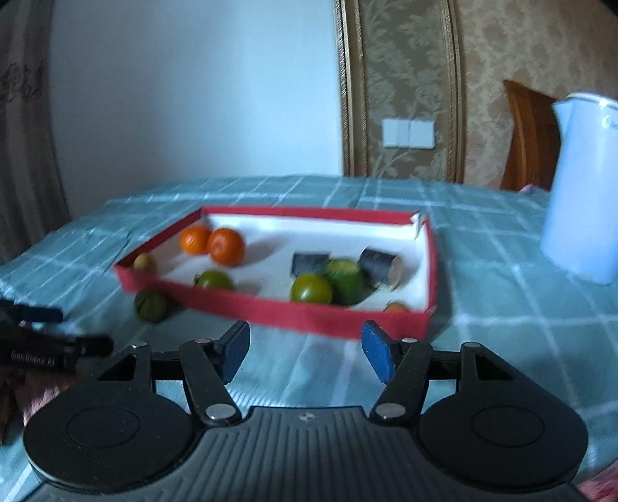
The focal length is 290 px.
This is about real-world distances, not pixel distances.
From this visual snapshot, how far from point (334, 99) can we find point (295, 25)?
297 millimetres

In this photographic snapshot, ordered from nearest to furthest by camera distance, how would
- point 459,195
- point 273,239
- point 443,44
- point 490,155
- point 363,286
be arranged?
point 363,286 → point 273,239 → point 459,195 → point 443,44 → point 490,155

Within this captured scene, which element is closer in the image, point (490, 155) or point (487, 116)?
point (487, 116)

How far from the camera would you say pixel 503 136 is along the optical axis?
83.6 cm

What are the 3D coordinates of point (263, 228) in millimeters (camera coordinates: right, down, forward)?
(-59, -39, 392)

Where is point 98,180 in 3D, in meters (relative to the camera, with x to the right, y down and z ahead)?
(-0.864, -0.318, 0.941)

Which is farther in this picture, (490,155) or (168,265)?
(490,155)

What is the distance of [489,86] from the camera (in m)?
0.75

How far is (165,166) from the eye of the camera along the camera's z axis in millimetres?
948

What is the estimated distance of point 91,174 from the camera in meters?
0.93

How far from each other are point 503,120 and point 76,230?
1.37 meters

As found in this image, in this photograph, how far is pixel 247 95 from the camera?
837 mm

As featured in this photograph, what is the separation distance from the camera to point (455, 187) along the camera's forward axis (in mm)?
563

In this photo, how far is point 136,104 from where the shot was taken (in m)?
0.83

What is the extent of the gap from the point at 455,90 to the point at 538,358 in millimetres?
902

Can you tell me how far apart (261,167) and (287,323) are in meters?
0.83

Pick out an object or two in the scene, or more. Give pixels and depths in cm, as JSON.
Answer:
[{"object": "box", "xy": [340, 316], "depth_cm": 19.3}]

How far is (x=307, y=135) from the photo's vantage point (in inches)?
35.37
